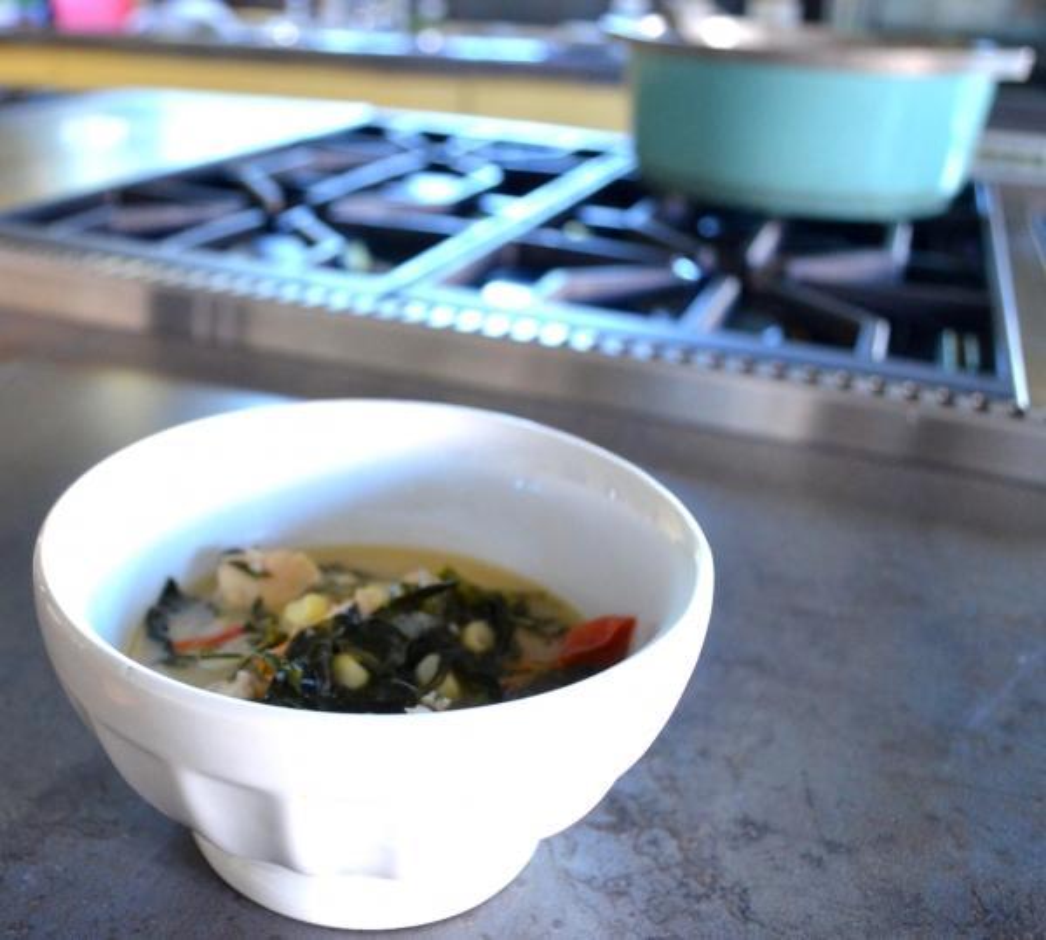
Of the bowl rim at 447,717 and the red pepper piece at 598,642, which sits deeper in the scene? That would be the red pepper piece.
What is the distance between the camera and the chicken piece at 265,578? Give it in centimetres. I'd estimate 44.5 centimetres.
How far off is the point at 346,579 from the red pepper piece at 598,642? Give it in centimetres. About 7.3 centimetres.
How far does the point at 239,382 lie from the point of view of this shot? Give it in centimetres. 65.2 centimetres, roughly.
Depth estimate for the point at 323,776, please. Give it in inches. 13.7 inches or so.
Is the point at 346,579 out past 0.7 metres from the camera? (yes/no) No
